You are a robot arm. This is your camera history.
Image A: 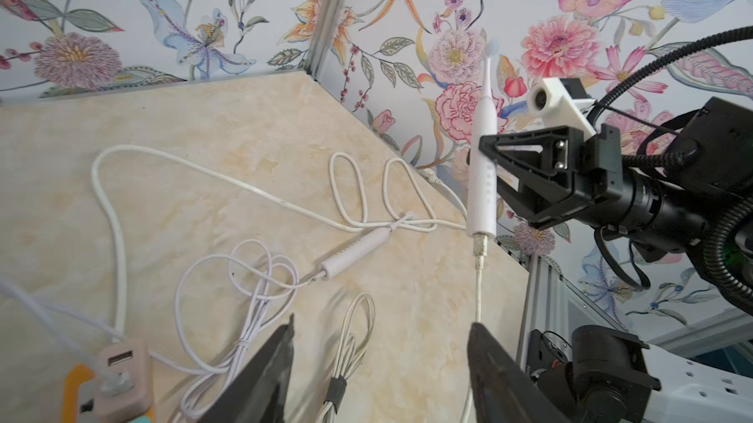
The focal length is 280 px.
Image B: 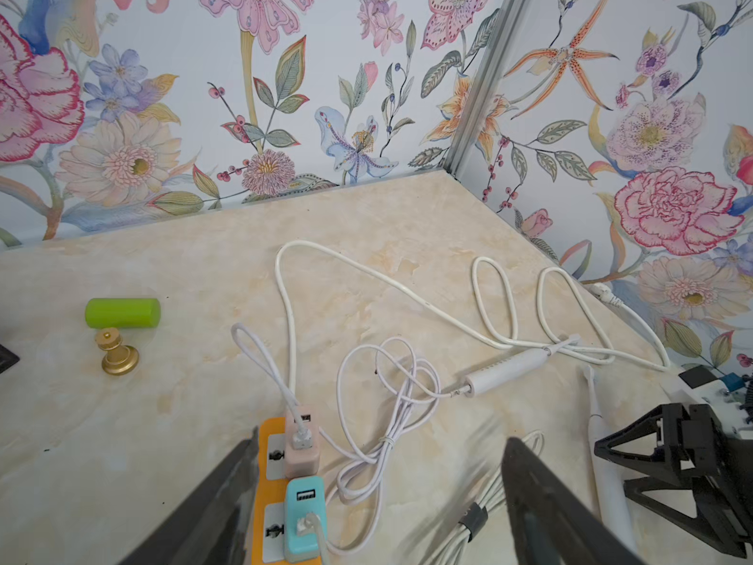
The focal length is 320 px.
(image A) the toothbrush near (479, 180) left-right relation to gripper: right
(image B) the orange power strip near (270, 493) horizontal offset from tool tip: left by 87 mm
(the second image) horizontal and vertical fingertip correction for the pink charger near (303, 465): left by 58 mm, then down by 135 mm
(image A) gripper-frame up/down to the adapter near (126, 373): down by 105 mm
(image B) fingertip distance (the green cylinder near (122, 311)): 353 mm
